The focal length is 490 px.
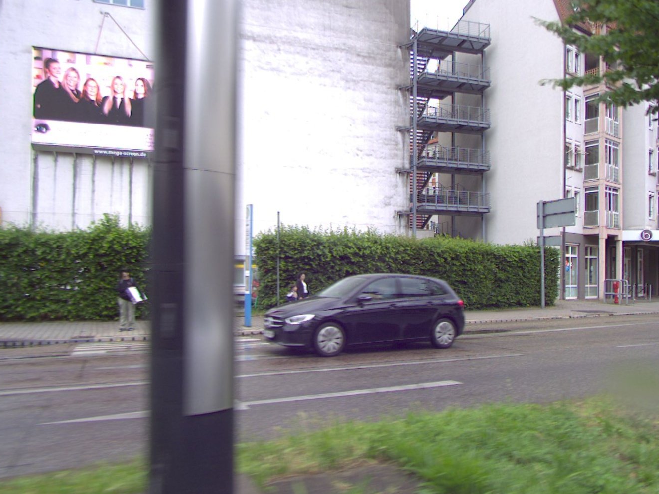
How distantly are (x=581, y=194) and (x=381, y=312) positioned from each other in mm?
25925

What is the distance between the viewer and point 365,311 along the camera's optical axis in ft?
31.4

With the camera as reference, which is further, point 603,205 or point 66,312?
point 603,205

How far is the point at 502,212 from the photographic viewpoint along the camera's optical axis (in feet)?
110

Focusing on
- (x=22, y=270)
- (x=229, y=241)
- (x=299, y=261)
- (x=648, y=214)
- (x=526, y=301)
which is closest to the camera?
(x=229, y=241)

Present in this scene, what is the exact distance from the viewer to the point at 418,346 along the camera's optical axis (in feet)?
33.0

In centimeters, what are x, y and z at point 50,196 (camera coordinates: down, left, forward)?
(-279, 1627, 2921)

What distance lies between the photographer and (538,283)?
2242 cm

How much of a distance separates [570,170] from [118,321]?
27.2m

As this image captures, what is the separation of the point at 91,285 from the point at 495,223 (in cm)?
2728

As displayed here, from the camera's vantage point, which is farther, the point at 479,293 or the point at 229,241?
the point at 479,293

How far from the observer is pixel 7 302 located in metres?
14.3

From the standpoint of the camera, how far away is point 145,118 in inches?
91.3

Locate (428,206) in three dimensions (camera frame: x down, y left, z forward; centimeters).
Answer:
(-277, -709, 3497)

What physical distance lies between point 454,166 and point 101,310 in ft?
87.6

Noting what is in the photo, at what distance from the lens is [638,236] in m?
30.4

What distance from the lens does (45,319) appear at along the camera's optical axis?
13.8 m

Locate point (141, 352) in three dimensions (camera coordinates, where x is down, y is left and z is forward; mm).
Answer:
(3138, 5774, 15190)

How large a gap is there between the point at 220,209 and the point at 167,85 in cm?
58

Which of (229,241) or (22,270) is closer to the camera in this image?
(229,241)

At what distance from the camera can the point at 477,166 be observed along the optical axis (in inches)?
1400

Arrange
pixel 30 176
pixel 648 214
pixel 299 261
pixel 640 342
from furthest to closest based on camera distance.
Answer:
1. pixel 648 214
2. pixel 30 176
3. pixel 299 261
4. pixel 640 342

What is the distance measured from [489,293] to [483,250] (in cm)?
182
